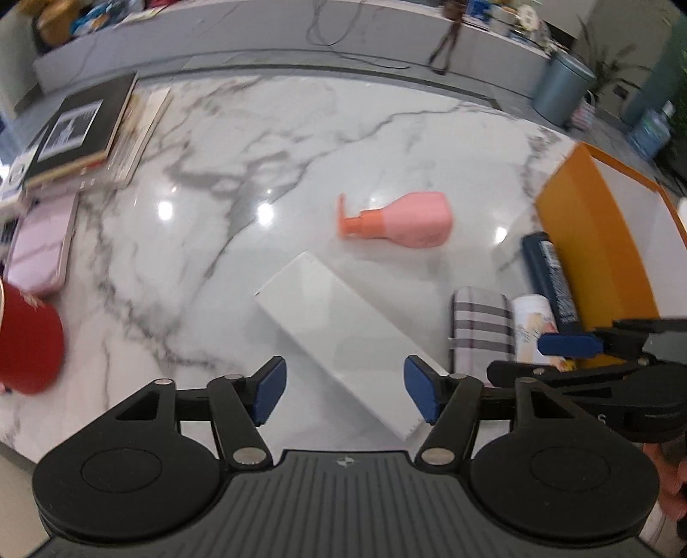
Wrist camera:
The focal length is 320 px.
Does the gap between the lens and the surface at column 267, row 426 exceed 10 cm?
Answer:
Yes.
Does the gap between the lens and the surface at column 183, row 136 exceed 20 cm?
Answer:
Yes.
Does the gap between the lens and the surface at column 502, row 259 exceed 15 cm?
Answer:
Yes.
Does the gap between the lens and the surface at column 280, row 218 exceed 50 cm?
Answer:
No.
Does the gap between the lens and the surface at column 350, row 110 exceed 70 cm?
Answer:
No.
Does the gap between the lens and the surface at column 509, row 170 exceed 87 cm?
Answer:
No.
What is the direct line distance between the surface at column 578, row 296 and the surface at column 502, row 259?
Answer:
Best guess: 9.7 cm.
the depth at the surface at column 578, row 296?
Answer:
About 27.6 cm.
